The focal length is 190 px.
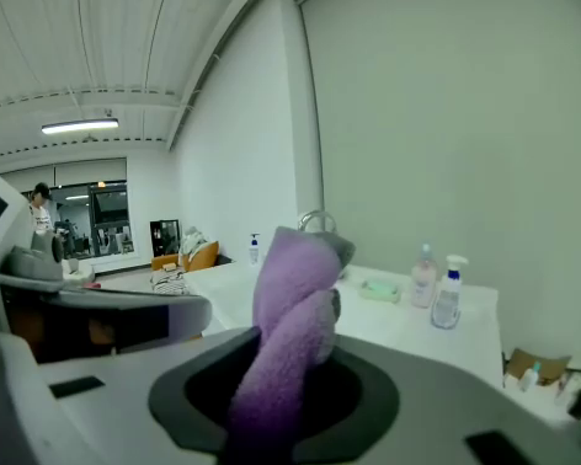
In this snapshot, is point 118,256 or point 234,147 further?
point 118,256

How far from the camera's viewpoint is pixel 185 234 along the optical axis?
207.1 centimetres

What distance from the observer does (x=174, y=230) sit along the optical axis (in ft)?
11.184

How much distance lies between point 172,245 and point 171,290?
7.777ft

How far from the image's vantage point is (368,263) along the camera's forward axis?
2.704 ft

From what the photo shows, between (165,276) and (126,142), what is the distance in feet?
11.240

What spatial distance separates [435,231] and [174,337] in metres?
0.796

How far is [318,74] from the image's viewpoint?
0.860 meters

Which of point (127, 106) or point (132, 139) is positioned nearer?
point (127, 106)

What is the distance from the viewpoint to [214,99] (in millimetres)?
1530

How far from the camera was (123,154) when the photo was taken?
2952 mm

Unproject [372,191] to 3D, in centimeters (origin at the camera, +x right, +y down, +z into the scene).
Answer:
(35.7, -17.9, 77.1)

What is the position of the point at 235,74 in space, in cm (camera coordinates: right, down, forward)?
(-42.4, -127.9, 119.4)

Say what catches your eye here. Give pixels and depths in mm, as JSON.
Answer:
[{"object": "rolled purple towel", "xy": [296, 272], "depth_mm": 104}]

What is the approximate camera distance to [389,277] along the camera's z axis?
22.35 inches

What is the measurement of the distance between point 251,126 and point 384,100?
80.2 centimetres

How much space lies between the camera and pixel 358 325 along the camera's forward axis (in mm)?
422

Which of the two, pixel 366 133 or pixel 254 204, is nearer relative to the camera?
pixel 366 133
